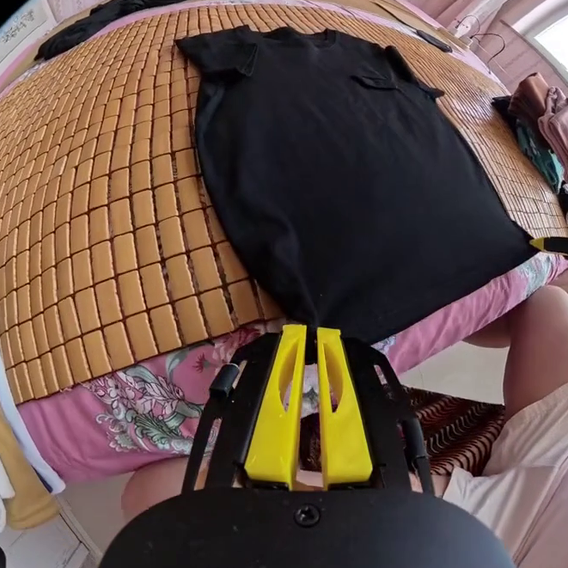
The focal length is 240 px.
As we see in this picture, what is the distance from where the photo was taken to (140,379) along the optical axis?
0.719 ft

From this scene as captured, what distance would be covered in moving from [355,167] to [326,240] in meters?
0.12

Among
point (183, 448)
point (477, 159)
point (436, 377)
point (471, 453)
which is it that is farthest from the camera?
point (436, 377)

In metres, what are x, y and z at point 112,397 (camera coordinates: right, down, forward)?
(-0.191, 0.111, 0.207)

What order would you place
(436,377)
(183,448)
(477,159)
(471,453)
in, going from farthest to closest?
(436,377)
(477,159)
(471,453)
(183,448)

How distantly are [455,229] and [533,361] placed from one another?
35.2cm

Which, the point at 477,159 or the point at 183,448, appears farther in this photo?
the point at 477,159

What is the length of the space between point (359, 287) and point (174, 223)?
0.22 meters

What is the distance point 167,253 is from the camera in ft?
0.82

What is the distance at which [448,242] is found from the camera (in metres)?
0.30

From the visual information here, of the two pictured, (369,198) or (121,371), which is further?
(369,198)

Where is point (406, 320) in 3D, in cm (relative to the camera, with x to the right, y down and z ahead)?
(14.5, 4.1, 26.2)

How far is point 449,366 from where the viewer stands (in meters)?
0.97

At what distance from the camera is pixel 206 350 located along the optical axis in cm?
23.6

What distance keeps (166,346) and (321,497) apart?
22.8 cm

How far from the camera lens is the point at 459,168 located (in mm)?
356

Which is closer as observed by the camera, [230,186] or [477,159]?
[230,186]

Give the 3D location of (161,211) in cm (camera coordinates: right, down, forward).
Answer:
(-14.0, -8.6, 25.9)

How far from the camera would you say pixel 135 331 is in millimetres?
226

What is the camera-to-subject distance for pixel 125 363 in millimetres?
217

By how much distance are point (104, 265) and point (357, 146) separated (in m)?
0.36

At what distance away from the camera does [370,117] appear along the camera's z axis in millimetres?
337

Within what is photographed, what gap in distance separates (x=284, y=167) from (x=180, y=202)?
0.418 feet
